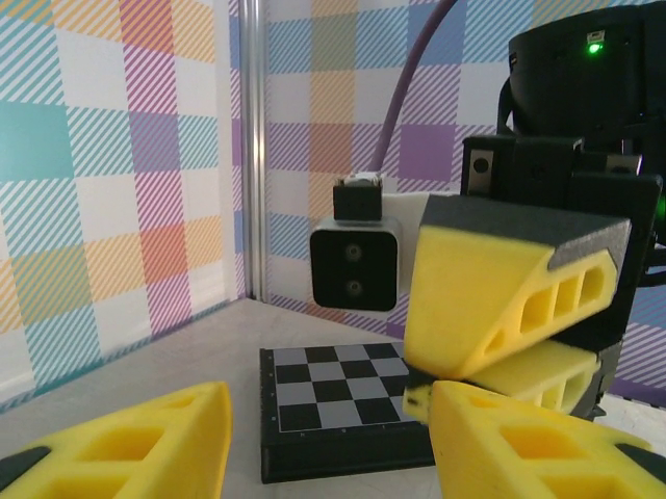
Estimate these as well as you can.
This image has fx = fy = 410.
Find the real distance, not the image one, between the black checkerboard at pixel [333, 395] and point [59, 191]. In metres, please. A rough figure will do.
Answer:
0.42
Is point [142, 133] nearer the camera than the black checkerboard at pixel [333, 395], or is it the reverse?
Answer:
black checkerboard at pixel [333, 395]
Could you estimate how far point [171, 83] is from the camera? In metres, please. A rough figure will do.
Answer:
0.64
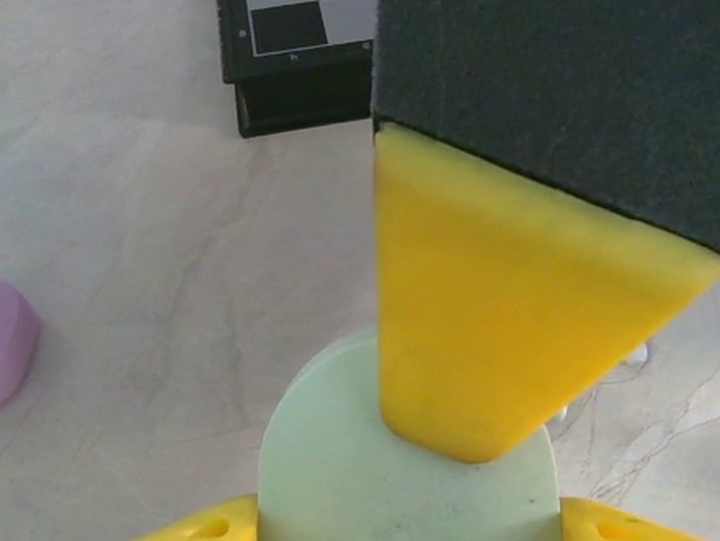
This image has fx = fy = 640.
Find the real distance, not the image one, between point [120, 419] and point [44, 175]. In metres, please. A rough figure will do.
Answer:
0.16
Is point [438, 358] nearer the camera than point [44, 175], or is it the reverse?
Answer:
point [438, 358]
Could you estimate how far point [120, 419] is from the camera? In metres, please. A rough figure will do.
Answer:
0.29
